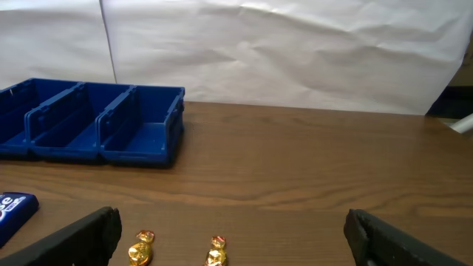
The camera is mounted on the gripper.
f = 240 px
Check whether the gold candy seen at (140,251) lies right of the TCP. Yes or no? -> No.
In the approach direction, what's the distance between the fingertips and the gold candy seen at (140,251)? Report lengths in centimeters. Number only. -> 8
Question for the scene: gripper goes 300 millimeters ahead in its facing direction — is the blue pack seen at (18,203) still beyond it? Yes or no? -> No.
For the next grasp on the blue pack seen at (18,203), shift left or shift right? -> left
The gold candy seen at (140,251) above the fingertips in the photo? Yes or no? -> No.
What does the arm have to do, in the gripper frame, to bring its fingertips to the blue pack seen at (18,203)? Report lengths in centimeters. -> left: 25; down: 12; forward: 13
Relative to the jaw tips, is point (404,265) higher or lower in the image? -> Lower.
